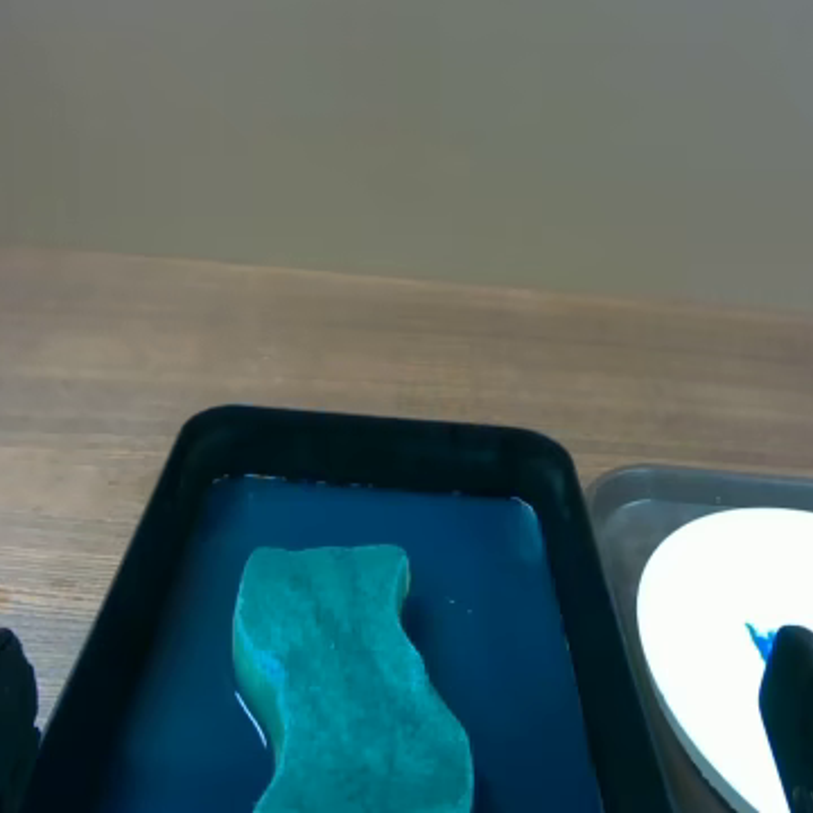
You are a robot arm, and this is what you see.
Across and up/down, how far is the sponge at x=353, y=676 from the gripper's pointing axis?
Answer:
1.5 centimeters to the left, 11.9 centimeters down
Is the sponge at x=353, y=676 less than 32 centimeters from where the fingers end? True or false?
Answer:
True
